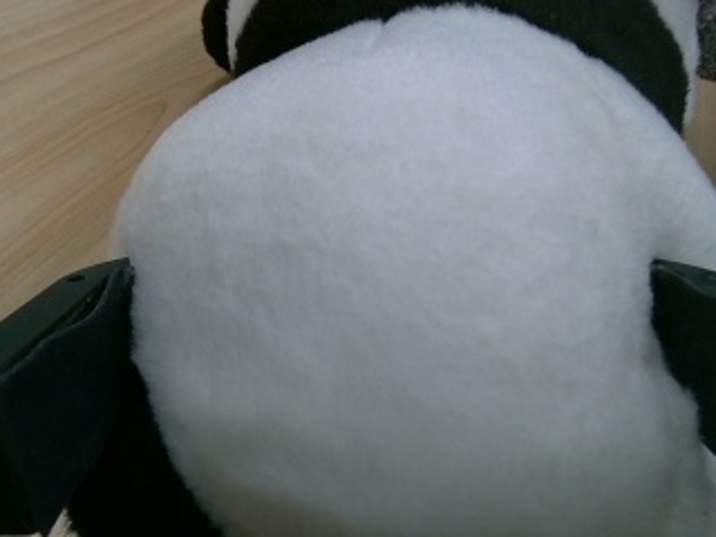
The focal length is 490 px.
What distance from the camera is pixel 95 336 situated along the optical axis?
0.065 m

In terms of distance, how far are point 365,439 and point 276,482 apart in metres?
0.014

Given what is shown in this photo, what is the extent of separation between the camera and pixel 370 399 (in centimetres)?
6.0

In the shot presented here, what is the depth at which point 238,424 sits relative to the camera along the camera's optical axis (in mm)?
65

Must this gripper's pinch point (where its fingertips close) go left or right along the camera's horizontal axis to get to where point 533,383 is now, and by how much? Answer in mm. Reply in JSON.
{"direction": "right", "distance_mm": 17}

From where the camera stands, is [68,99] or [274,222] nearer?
[274,222]

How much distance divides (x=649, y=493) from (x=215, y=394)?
0.194 ft

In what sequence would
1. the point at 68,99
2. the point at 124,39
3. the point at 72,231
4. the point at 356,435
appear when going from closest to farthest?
the point at 356,435 < the point at 72,231 < the point at 68,99 < the point at 124,39

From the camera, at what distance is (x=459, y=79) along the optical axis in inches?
2.78

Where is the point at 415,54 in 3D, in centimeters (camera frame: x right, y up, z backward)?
(0.9, 3.5, -7.9)

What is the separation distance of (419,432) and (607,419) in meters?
0.024

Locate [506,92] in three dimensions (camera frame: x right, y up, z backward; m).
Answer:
(0.021, 0.025, -0.071)

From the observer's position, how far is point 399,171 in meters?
0.064

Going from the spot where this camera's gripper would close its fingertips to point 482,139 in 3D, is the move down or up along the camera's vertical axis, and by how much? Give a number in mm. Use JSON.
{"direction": "up", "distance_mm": 19}

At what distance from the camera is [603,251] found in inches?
2.65

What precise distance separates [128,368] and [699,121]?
414 millimetres

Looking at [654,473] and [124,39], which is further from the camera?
[124,39]

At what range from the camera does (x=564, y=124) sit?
0.238ft

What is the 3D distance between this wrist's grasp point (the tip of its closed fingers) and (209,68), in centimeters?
17.3

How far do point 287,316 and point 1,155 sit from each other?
16.4cm

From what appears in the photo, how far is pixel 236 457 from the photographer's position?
0.066 meters

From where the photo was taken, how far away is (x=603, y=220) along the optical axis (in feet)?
0.224

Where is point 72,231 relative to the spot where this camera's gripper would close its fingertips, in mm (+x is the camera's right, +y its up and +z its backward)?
(-100, 14, -45)

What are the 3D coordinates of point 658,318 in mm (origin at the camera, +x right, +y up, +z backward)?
(43, -7, -72)

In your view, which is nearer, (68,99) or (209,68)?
(68,99)

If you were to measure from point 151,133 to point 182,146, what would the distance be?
5.28 inches

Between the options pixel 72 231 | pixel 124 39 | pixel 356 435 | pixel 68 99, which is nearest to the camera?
pixel 356 435
